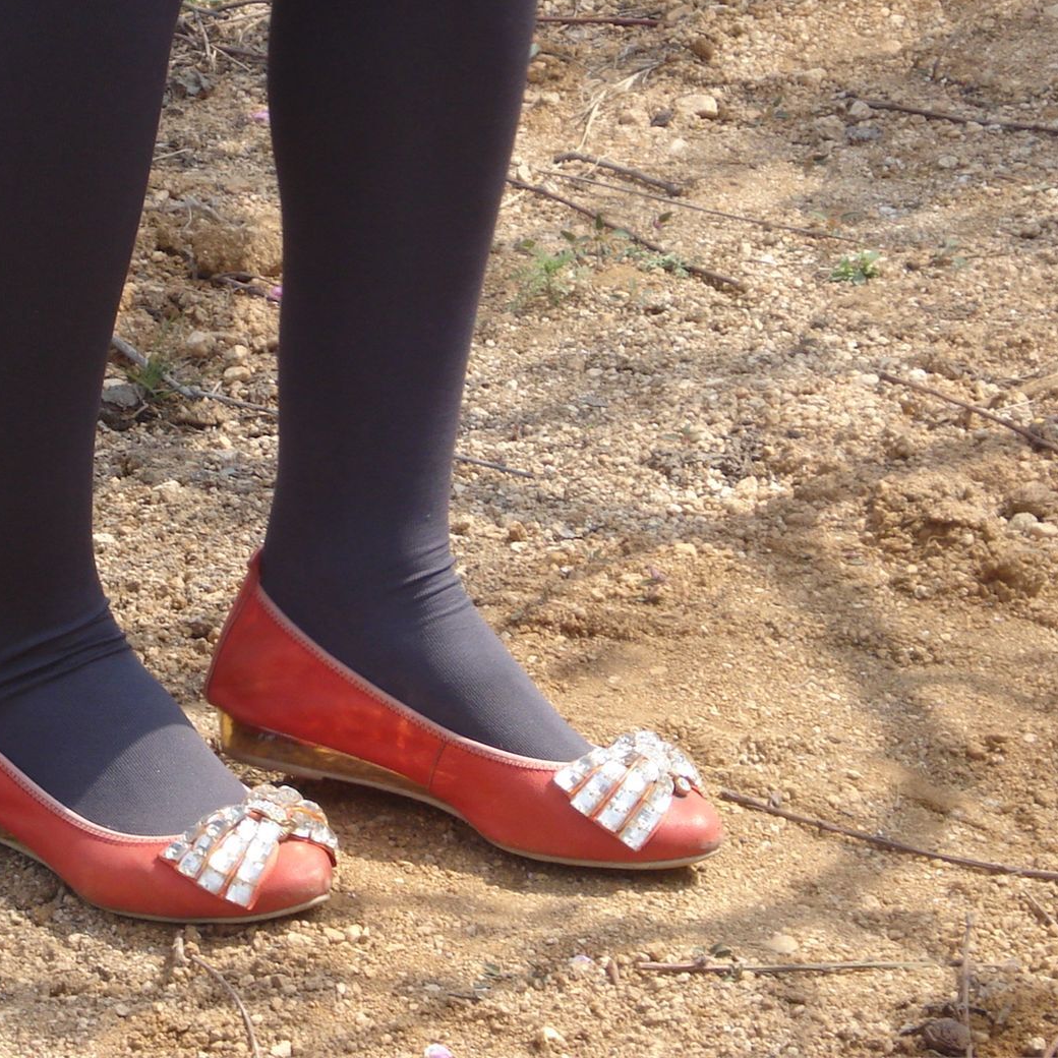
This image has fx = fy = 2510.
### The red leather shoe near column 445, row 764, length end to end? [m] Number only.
0.227

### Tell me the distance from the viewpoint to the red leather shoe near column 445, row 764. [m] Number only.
1.061

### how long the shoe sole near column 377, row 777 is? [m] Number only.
0.218

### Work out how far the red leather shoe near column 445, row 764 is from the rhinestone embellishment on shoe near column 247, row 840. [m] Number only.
0.105

